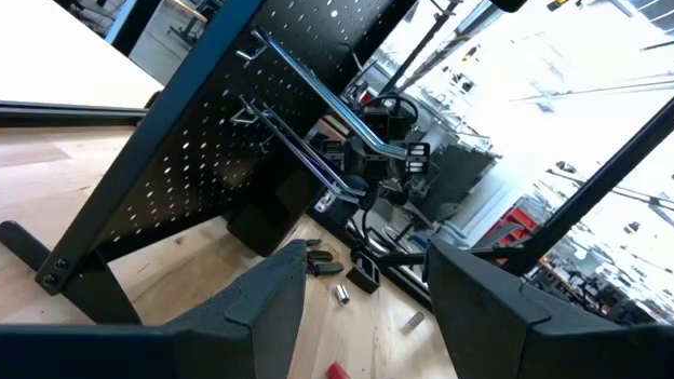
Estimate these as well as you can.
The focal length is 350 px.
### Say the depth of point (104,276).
244 mm

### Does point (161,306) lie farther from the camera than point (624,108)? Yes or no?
No

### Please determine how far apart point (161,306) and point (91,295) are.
67 mm

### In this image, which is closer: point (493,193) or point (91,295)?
Point (91,295)

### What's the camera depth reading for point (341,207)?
775 mm

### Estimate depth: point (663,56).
3513 mm

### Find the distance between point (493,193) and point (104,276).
4452 mm

